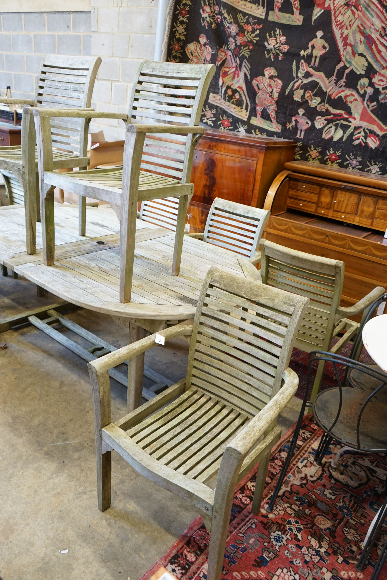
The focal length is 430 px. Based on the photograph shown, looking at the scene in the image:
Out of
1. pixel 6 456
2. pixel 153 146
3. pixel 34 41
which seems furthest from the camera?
pixel 34 41

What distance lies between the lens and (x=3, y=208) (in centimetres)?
298

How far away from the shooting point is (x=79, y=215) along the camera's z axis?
8.34 ft

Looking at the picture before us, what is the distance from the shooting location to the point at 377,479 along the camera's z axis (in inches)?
77.0

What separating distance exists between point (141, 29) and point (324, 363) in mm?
3741

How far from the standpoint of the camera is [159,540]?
1.58 m

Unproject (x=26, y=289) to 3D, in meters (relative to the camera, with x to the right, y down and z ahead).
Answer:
(-1.34, -0.01, 3.43)

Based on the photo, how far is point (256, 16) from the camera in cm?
349

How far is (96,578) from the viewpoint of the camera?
1425 mm

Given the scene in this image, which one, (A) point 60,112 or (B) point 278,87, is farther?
(B) point 278,87

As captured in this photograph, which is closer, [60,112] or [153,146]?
[60,112]

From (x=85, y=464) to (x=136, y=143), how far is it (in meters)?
1.37

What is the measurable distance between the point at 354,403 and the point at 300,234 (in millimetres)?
1838

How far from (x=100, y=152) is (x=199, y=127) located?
7.12ft

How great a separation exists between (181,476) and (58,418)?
1077mm

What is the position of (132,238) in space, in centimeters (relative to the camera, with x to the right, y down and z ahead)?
(-25, -21, 177)

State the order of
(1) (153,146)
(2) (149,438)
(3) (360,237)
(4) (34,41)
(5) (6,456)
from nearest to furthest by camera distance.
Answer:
1. (2) (149,438)
2. (5) (6,456)
3. (3) (360,237)
4. (1) (153,146)
5. (4) (34,41)

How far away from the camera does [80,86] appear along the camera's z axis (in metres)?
2.47

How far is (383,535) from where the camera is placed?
5.49ft

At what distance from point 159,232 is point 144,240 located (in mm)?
205

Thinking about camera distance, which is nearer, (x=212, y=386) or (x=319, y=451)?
(x=212, y=386)

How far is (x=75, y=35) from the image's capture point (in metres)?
4.90

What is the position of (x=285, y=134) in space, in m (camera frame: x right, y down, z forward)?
(0.80, -1.35, 3.69)
